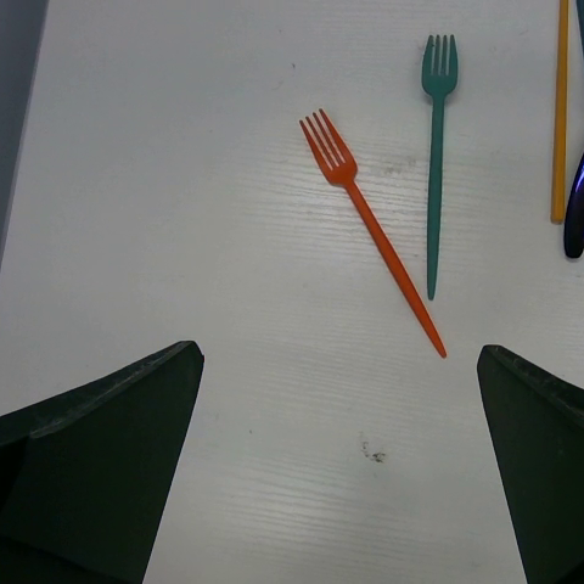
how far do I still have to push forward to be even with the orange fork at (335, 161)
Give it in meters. 0.187 meters
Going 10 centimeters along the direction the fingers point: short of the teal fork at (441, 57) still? yes
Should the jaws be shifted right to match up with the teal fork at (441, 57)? yes
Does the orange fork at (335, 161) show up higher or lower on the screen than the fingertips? higher
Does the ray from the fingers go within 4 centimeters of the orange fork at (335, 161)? no
